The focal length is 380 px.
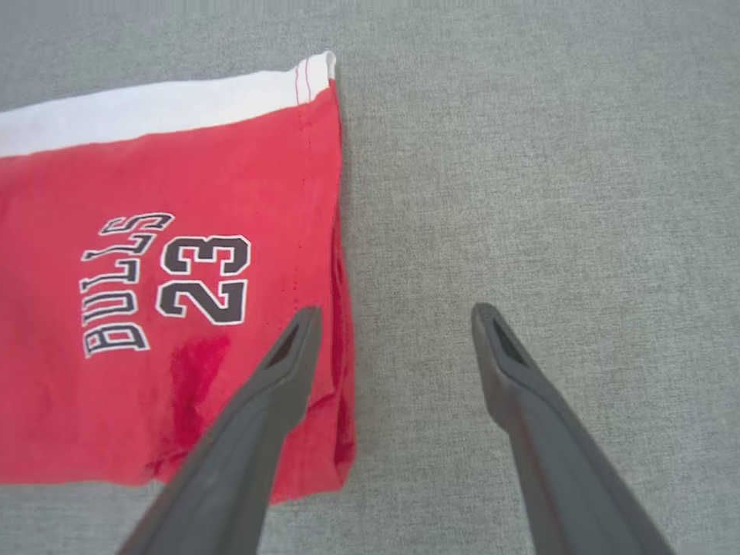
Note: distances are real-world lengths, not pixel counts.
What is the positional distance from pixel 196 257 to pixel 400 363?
9.2cm

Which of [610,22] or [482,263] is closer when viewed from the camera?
[482,263]

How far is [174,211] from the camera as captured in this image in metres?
0.169

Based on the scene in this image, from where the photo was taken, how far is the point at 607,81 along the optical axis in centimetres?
16.9

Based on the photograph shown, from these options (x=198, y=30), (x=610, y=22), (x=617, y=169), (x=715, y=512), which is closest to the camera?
(x=715, y=512)

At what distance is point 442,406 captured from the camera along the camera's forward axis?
14.0 cm

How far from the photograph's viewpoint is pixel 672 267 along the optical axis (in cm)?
14.1

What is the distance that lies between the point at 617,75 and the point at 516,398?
0.175 metres

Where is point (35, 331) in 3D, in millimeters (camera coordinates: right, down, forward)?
(-128, 21, 153)

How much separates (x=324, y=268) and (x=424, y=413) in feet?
0.224

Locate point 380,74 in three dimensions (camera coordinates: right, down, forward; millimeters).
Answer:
(6, -97, 187)

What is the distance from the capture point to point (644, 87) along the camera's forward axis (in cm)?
16.6

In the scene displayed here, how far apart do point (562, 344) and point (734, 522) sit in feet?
0.301

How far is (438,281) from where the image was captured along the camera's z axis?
0.153 m

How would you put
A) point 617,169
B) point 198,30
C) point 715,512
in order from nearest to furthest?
point 715,512, point 617,169, point 198,30

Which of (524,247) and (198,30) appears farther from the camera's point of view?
(198,30)

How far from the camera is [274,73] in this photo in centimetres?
19.2

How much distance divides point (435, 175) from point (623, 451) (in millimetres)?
135

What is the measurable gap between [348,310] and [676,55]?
19.9cm

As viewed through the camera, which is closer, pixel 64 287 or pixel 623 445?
pixel 623 445

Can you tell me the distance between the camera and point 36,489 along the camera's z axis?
0.160m

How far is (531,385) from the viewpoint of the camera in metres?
0.076

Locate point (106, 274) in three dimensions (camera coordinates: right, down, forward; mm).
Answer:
(-102, -1, 156)
